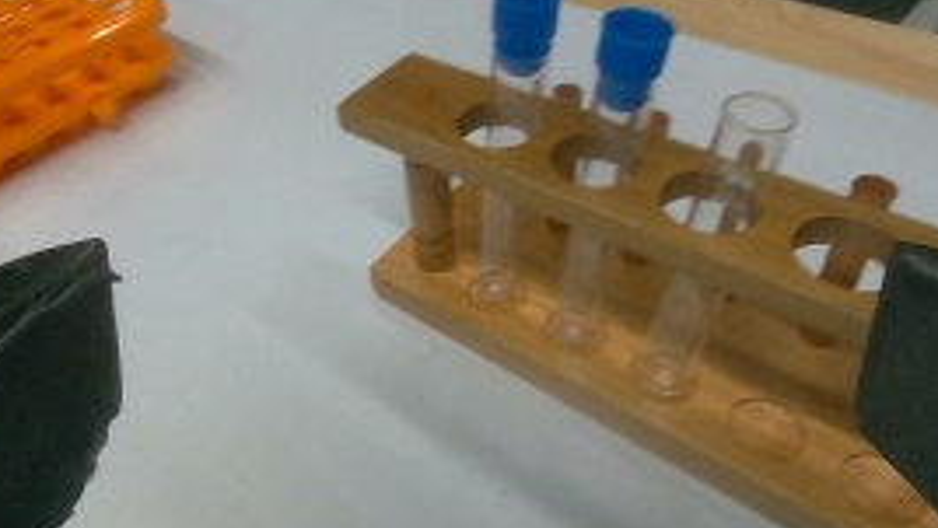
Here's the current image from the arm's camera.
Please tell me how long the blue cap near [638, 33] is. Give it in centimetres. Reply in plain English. The estimated length of the blue cap near [638, 33] is 2 centimetres.
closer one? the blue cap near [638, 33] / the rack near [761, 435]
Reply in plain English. Between the blue cap near [638, 33] and the rack near [761, 435], the one more in the foreground is the blue cap.
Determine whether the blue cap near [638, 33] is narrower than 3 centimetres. Yep
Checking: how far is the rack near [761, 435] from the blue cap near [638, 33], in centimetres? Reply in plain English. The blue cap near [638, 33] lies at a distance from the rack near [761, 435] of about 12 centimetres.
